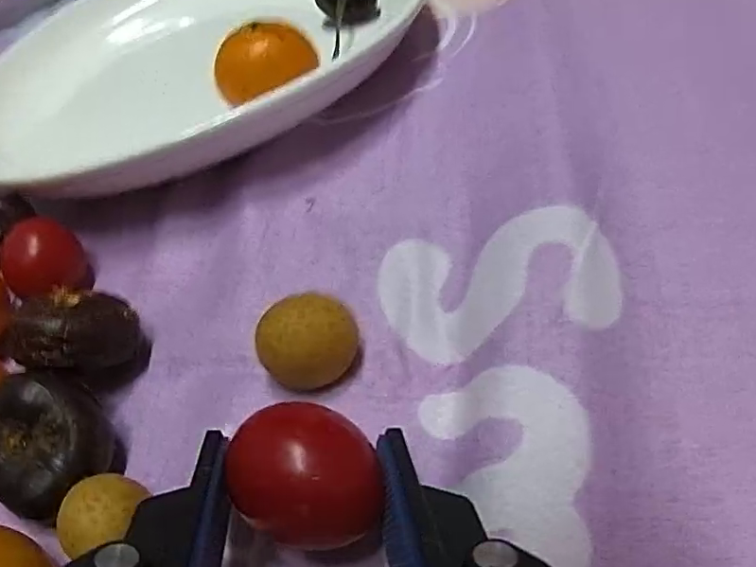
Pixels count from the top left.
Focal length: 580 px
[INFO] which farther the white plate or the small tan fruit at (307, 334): white plate
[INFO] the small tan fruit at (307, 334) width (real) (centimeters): 2.5
